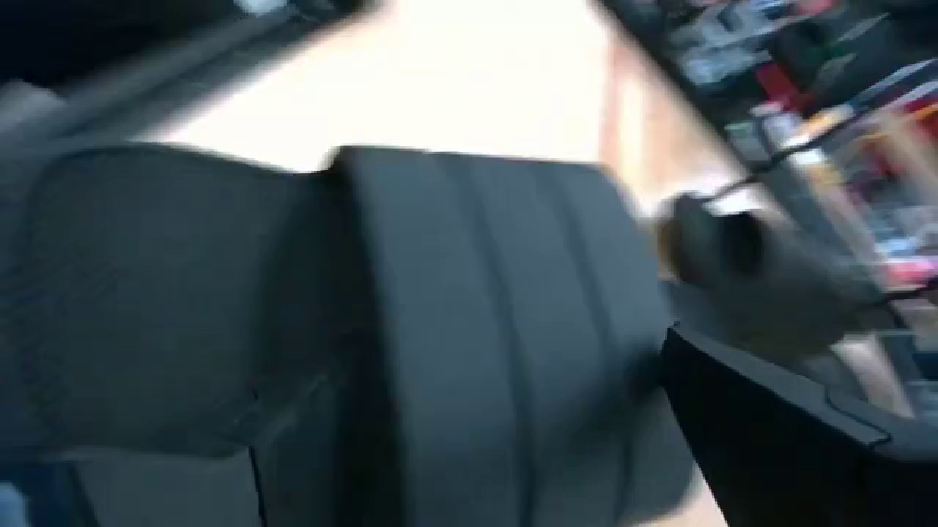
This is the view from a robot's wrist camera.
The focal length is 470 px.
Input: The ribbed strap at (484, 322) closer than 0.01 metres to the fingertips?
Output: No.
